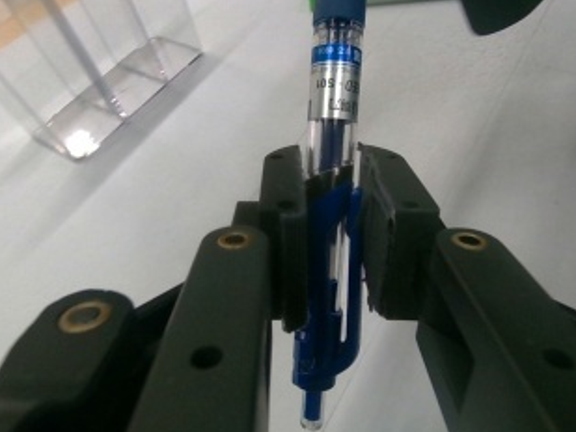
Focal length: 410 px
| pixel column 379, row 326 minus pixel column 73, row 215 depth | -6.4 cm. |
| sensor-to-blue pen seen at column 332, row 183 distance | 8.7 cm. |
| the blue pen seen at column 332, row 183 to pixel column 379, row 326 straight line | 10.7 cm. |
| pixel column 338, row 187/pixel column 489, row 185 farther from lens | Pixel column 489, row 185. |
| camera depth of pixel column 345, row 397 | 16.0 cm. |
